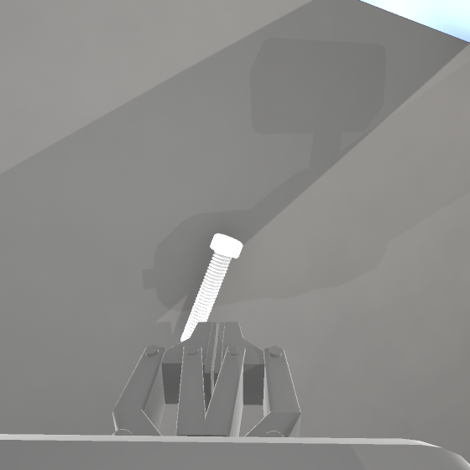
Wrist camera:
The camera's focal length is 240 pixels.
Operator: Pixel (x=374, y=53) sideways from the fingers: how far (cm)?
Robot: right 9.5
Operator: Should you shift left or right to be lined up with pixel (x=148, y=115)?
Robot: left
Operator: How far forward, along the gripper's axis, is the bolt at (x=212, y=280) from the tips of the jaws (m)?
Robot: 0.034
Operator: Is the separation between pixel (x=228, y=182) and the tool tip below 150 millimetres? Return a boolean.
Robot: True
